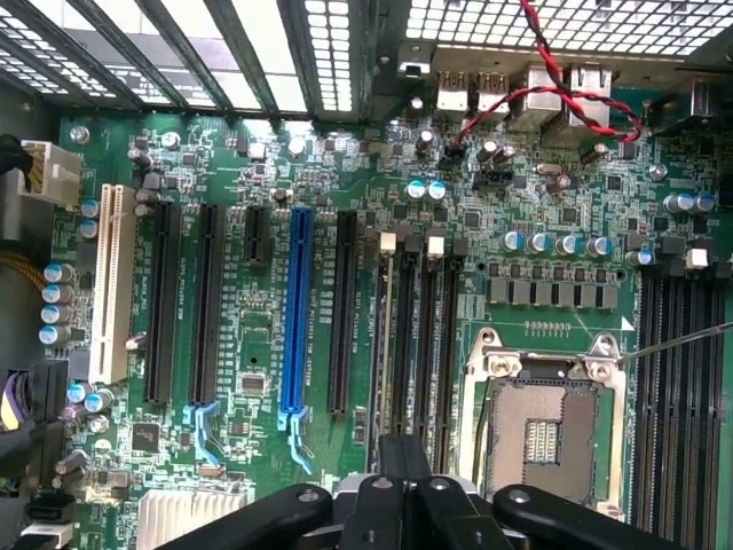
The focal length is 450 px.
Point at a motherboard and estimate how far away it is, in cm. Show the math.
Pixel: (291, 292)
Edge pixels: (47, 331), (686, 331)
Apparent size = 686 - 47 = 639 px
Actual size: about 29.3 cm
Depth = focal length * actual size / apparent size = 450 * 29.3 / 639 = 20.6 cm
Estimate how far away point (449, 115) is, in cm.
20.2
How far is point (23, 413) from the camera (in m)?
0.167
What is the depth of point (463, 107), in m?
0.197
